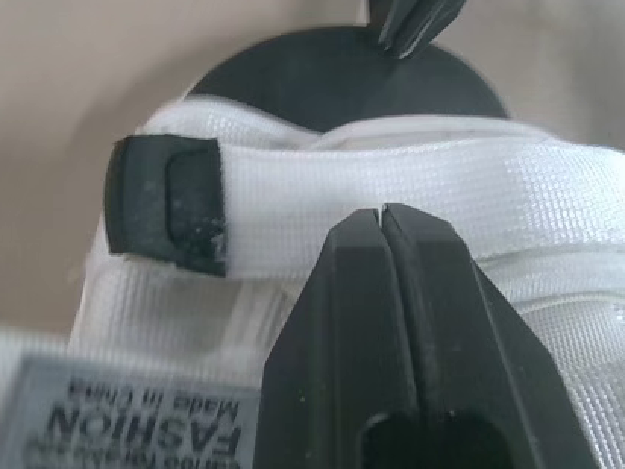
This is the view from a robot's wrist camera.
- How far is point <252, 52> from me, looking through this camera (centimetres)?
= 15.6
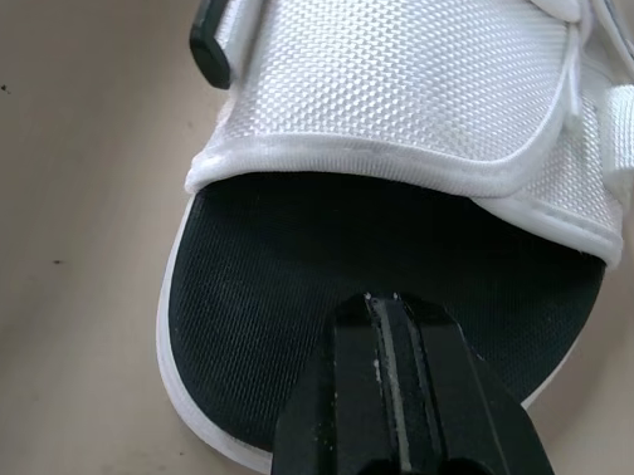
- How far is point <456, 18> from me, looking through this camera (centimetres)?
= 9.3
